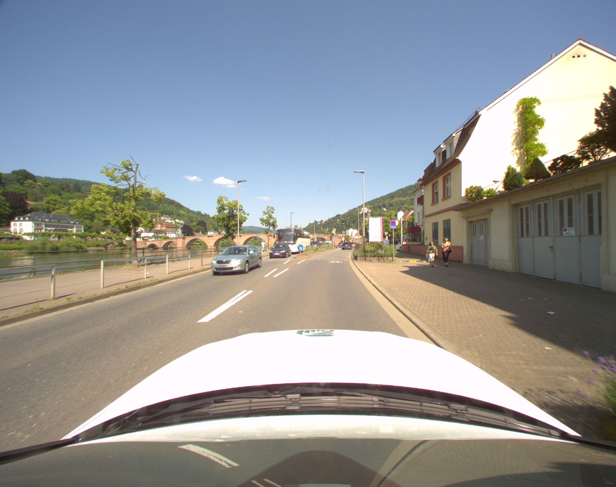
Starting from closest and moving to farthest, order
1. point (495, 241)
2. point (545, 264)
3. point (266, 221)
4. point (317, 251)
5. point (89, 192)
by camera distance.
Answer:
point (545, 264) → point (495, 241) → point (89, 192) → point (317, 251) → point (266, 221)

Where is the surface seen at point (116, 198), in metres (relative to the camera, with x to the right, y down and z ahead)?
(-11.69, -2.57, 13.73)

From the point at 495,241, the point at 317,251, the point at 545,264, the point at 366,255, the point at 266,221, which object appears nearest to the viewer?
the point at 545,264

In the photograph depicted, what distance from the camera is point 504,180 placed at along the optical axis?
1134cm

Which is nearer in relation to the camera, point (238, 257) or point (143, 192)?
point (238, 257)

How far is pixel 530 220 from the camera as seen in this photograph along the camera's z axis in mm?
9825

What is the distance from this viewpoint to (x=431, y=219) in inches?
829

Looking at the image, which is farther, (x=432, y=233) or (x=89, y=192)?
(x=432, y=233)

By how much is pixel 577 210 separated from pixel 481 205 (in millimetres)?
5754

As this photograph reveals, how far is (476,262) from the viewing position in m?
14.4

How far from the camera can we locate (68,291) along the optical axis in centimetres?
715

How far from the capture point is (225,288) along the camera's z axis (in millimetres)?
7796

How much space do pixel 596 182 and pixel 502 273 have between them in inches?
187

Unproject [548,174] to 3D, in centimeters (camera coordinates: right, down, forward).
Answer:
(942, -265, 920)

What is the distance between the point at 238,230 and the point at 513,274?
62.0ft

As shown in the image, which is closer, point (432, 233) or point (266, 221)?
point (432, 233)

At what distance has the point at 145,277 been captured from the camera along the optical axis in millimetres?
9724

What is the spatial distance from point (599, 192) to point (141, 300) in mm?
13713

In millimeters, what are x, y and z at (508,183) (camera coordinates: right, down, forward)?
(9516, -2814, 11194)

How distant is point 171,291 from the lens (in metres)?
7.61

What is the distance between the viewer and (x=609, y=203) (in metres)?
6.54

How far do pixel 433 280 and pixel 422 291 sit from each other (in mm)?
2518

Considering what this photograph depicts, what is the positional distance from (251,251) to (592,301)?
12.5 metres
